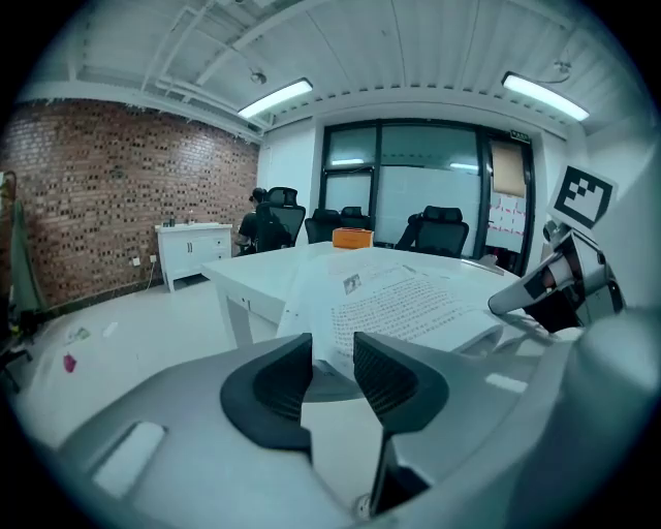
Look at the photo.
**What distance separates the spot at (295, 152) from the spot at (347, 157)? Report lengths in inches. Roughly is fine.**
~34 in

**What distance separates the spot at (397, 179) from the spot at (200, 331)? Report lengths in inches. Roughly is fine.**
~115 in

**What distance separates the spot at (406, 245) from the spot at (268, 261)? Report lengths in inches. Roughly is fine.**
~76 in

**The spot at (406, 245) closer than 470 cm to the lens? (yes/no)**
Yes

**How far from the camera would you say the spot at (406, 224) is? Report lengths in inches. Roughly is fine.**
~84 in

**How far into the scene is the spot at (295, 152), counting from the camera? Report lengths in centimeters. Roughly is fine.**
~226 cm

